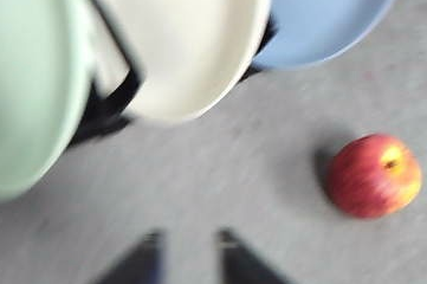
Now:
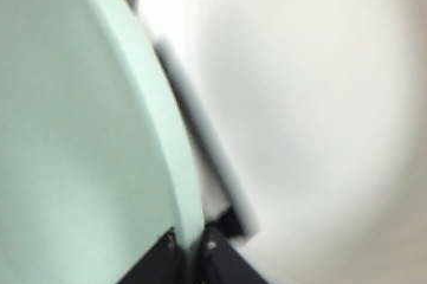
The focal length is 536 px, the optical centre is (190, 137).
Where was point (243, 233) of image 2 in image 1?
[137, 83]
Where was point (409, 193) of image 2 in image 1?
[229, 28]
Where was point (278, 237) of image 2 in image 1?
[162, 99]
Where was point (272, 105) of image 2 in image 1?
[154, 12]
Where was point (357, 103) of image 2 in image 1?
out of view
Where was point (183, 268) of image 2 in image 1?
on the gripper
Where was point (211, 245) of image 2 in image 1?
on the gripper
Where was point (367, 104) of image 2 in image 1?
out of view
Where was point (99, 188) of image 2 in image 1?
out of view
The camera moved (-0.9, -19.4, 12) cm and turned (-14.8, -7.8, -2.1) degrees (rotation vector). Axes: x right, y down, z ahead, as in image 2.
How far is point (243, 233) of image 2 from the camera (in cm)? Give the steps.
In image 1: (137, 83)
Lens distortion: small
Corrected for the turn = (137, 83) rotated by (14.8, 7.8, 2.1) degrees = (214, -64)
Disparity in y = -64 − 233 = -297 px
Pixels from centre = -64 − 137 = -201 px
Depth = (focal length × move down − pixels from centre × move ahead) ÷ disparity = (536 × (-19.4) − (-201) × 12) ÷ (-297) = (-10398.4 − (-2412)) ÷ (-297) = -7986.4 ÷ (-297) = 26.9 cm
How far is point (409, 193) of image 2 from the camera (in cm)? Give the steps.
In image 1: (229, 28)
Lens distortion: small
Corrected for the turn = (229, 28) rotated by (14.8, 7.8, 2.1) degrees = (318, -129)
Disparity in y = -129 − 193 = -322 px
Pixels from centre = -129 − 137 = -266 px
Depth = (focal length × move down − pixels from centre × move ahead) ÷ disparity = (536 × (-19.4) − (-266) × 12) ÷ (-322) = (-10398.4 − (-3192)) ÷ (-322) = -7206.4 ÷ (-322) = 22.4 cm
